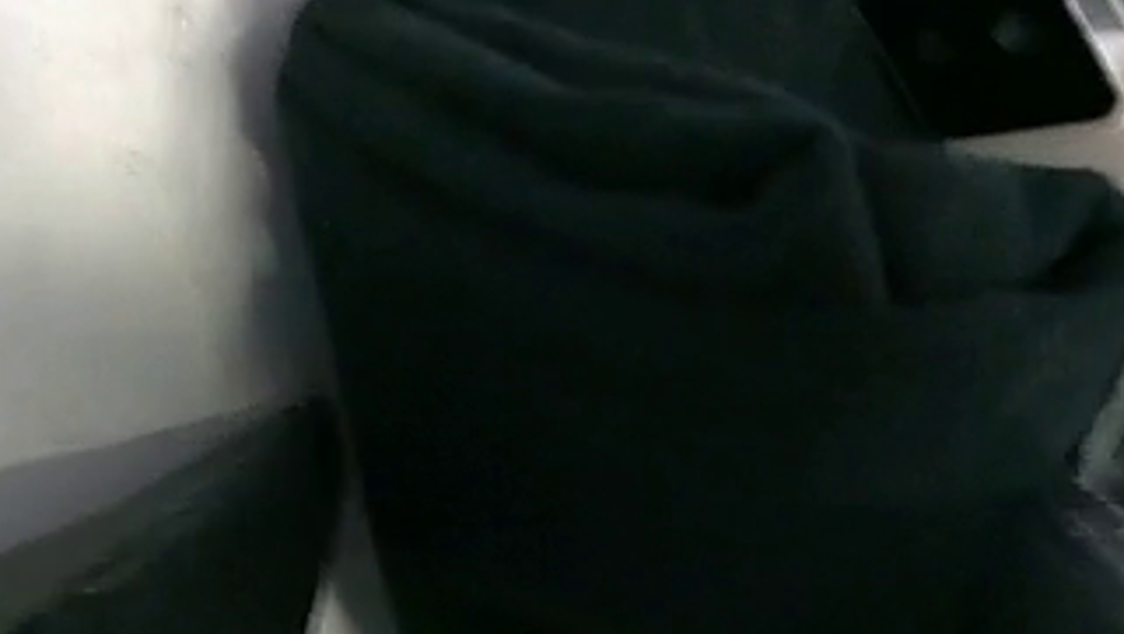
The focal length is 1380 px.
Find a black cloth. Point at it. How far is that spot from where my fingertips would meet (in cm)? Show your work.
Where the fingertips would meet: at (640, 448), depth ≈ 14.9 cm
Black cloth: at (712, 362), depth ≈ 12.6 cm
Ahead = object depth - fingertip depth = 12.6 - 14.9 = -2.3 cm
Right of the fingertips ≈ 0.7 cm
Down from the fingertips ≈ -1.1 cm
Straight-line distance = √(ahead² + right² + down²) = √((-2.3)² + 0.7² + (-1.1)²) = 2.6 cm
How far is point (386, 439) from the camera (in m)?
0.145
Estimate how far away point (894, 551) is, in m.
0.127
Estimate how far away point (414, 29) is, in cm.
13.7
